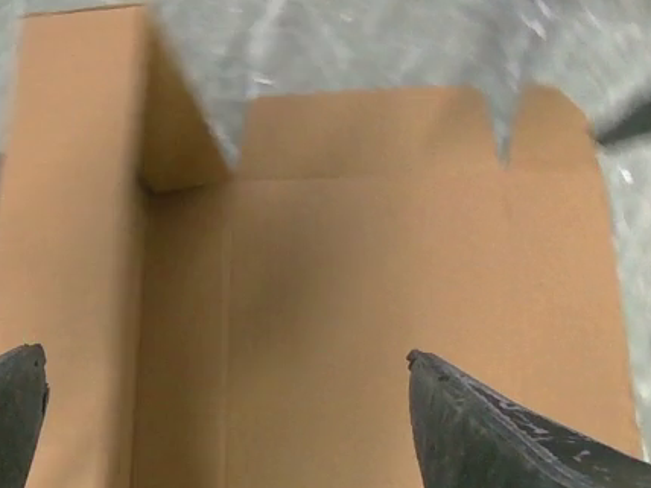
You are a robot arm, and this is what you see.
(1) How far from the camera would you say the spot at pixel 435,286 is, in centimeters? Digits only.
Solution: 42.1
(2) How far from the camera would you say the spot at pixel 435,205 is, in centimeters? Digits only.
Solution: 44.1
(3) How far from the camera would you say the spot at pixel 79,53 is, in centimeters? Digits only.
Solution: 27.5
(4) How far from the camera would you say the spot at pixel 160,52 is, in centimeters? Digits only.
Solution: 30.6
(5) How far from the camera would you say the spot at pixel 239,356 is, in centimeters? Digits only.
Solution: 41.1
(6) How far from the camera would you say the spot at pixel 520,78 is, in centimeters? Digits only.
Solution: 47.2
